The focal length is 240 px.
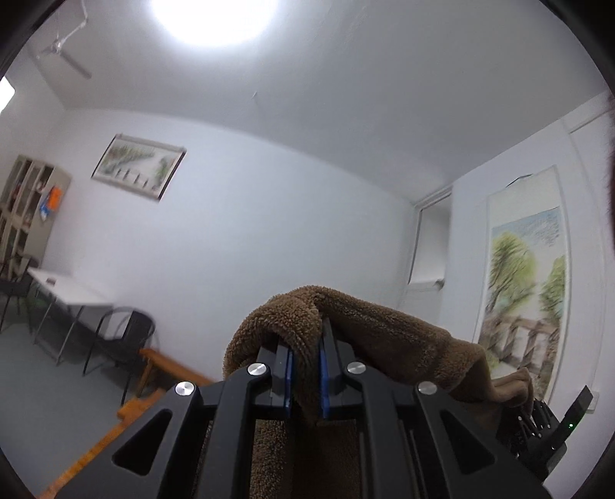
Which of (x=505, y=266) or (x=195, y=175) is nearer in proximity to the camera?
(x=505, y=266)

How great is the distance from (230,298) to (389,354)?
2.108 meters

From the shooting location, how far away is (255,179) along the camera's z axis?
226.6cm

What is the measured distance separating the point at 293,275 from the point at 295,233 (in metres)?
0.405

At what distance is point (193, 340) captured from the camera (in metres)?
1.950

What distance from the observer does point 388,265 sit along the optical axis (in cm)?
233.5

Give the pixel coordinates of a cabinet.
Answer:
(26,208)

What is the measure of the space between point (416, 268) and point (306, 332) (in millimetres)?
2537

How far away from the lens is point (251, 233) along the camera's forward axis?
7.172ft

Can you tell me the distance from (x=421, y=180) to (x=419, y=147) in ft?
1.547

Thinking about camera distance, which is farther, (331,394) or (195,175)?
(195,175)

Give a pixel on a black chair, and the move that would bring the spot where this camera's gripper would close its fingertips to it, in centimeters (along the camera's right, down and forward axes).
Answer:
(123, 342), offset (-172.5, 74.5, 157.6)

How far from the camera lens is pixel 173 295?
1.987 m

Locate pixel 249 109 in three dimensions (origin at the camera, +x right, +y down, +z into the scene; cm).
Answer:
(-54.6, -154.3, 201.0)

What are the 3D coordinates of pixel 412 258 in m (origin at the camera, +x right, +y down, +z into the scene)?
(1.187, -0.031, 2.392)

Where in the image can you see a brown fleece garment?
[388, 325]

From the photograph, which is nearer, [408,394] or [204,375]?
[408,394]

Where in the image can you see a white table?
(65,292)

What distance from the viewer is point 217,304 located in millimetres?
2046

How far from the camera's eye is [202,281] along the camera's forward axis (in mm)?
2053

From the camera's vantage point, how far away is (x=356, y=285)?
2256 mm
